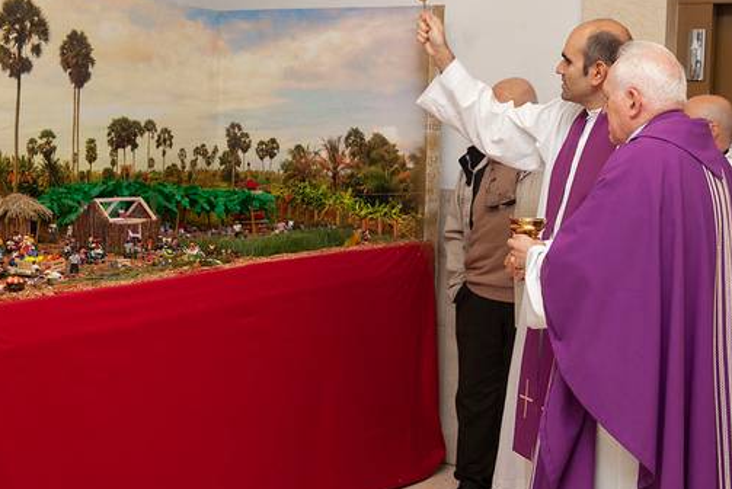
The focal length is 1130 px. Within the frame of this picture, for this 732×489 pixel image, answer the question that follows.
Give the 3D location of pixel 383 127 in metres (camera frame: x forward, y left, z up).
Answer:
(5.22, -0.08, 0.54)

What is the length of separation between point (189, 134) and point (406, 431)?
1.70 meters

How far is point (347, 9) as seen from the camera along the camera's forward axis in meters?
5.21

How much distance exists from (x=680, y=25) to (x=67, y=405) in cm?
330

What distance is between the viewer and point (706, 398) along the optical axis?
286cm

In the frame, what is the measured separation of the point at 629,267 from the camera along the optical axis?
2.80 metres

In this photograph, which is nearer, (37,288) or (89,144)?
(37,288)

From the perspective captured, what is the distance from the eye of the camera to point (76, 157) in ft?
15.1

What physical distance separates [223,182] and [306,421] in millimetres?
1315

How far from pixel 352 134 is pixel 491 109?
139 centimetres

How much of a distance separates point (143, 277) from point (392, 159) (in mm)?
1733

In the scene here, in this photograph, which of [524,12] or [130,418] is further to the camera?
[524,12]

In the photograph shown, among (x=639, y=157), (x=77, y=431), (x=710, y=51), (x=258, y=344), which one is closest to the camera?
(x=639, y=157)

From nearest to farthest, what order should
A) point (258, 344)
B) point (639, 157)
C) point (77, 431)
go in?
point (639, 157)
point (77, 431)
point (258, 344)

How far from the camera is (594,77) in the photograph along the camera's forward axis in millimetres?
3558

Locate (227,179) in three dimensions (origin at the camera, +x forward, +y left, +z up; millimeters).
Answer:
(5322, 654, 306)

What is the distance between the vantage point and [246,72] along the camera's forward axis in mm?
5300

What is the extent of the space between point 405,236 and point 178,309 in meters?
1.64

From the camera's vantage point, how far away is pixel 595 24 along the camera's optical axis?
3565 mm

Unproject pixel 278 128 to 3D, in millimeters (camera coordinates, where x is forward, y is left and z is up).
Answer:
(5300, 411, 545)

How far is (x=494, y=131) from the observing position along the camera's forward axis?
13.0 feet

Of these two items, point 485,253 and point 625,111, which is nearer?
point 625,111

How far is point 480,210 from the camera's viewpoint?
192 inches
